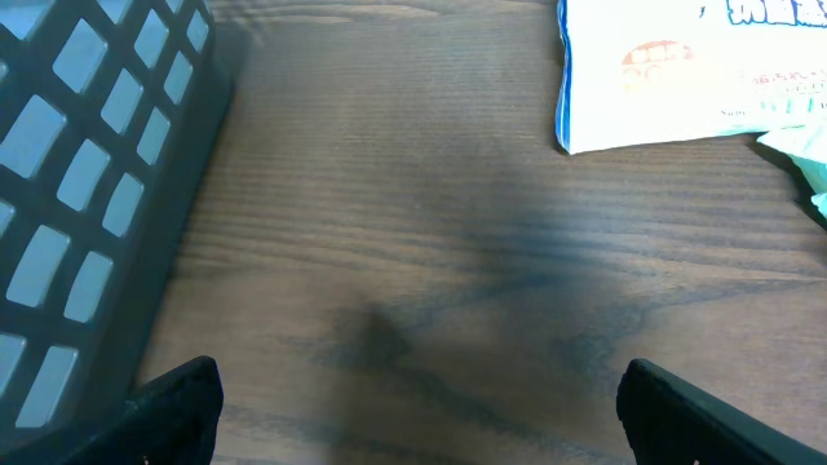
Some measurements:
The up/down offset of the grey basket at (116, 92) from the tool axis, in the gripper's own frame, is 50 millimeters up.
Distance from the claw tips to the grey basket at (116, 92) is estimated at 161 millimeters.
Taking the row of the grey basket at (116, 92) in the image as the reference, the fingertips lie below it.
